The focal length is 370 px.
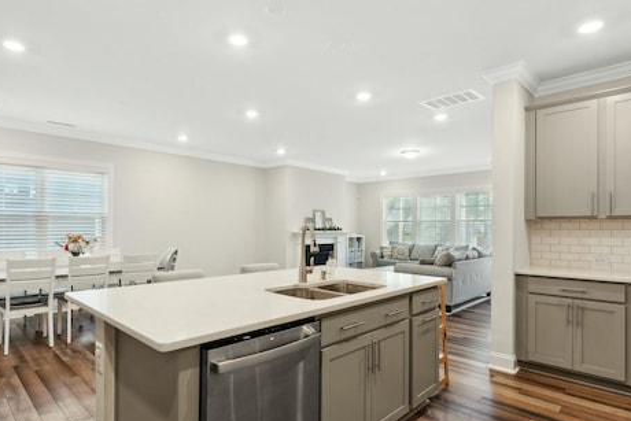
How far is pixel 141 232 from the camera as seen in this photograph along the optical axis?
6.21m

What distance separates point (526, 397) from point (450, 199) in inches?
273

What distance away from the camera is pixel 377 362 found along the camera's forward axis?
2.19 metres

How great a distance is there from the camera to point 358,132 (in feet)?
19.6

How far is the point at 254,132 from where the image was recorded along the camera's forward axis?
5851mm

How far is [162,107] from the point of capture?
15.0 ft

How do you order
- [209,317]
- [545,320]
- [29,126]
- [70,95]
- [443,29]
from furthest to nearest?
1. [29,126]
2. [70,95]
3. [545,320]
4. [443,29]
5. [209,317]

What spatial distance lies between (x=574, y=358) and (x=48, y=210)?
6553 millimetres

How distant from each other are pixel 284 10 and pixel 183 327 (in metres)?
2.18

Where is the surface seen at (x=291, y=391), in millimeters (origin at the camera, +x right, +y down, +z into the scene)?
(-114, 821, 1651)

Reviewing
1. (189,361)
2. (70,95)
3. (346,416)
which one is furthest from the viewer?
(70,95)

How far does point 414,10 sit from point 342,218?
736 cm

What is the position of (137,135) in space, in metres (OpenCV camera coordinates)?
(-2.87, -1.20, 5.85)

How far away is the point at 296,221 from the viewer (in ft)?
27.3

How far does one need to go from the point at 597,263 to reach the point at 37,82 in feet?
19.0

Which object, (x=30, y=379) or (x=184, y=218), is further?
(x=184, y=218)

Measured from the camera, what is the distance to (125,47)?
120 inches

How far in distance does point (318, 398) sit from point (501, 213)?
2.62 meters

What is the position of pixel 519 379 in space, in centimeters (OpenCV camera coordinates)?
(176, 148, 335)

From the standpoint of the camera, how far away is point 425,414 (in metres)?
2.65

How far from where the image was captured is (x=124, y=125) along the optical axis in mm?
5284

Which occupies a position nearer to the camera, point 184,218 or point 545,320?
point 545,320

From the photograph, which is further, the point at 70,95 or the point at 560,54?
the point at 70,95
